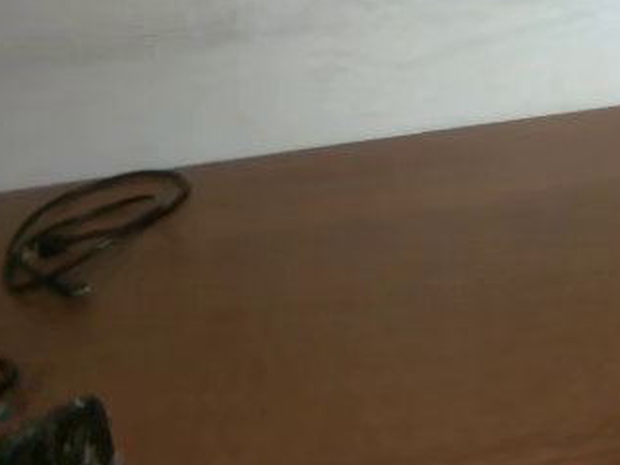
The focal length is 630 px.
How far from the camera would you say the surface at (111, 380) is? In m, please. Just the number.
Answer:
0.403
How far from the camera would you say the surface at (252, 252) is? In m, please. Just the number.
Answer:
0.492
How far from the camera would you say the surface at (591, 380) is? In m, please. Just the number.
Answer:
0.305
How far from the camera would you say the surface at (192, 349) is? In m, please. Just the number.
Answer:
0.409
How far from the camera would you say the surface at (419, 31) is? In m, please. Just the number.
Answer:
0.570
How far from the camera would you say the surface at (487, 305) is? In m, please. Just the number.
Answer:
0.375
